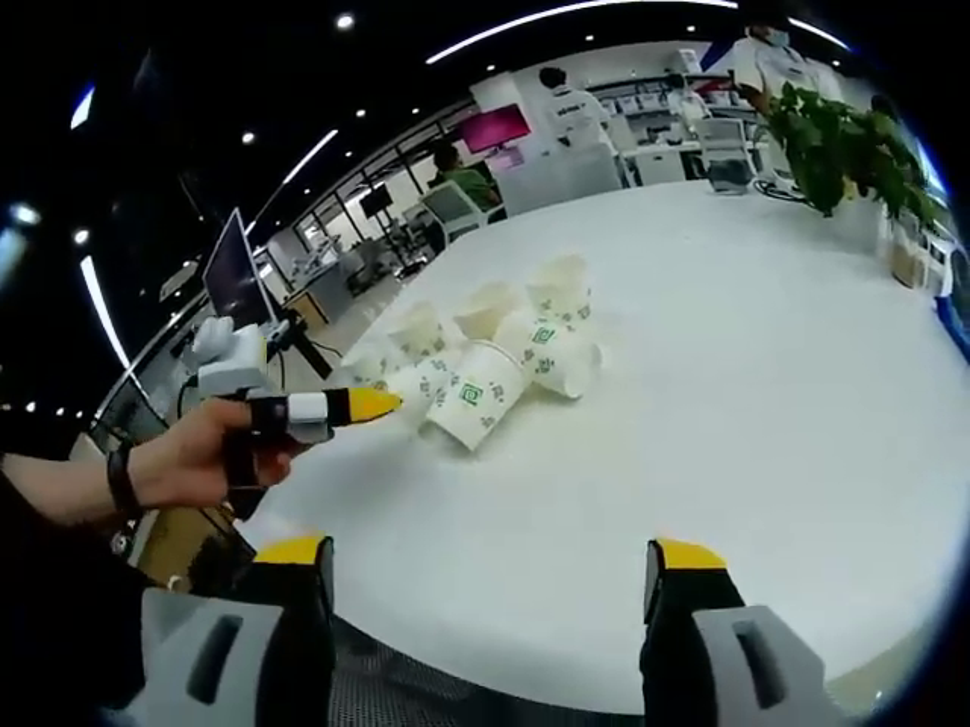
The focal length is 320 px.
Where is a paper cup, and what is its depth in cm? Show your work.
Pixel: (487, 385)
Edge pixels: (450, 433), (507, 355)
Size in the image = √((507 − 450)² + (433 − 355)²) = 97 px
True size ≈ 8.0 cm
Depth = focal length × true size / size in the image = 320 × 8.0 / 97 = 26.4 cm
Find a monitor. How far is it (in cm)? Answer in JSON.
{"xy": [503, 124], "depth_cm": 208.1}
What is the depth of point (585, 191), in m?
0.91
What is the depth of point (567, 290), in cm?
29.5
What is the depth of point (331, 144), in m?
3.16
